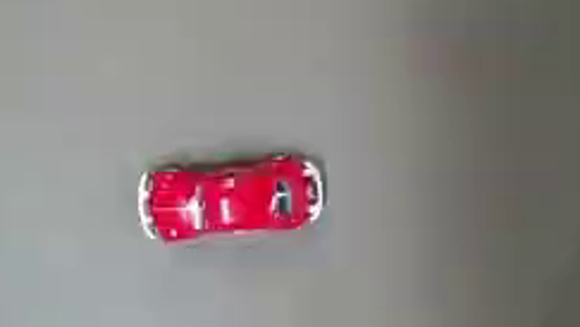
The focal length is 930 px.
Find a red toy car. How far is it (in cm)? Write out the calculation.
Position in the image: (273, 194)
Edge pixels: (138, 207), (323, 189)
Apparent size = sqrt((323 - 138)**2 + (207 - 189)**2) = 186 px
Physical size ~ 11.9 cm
Depth = focal length * physical size / apparent size = 930 * 11.9 / 186 = 59.5 cm
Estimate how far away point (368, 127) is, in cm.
60.6
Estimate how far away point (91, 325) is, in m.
0.62
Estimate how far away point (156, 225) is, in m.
0.59
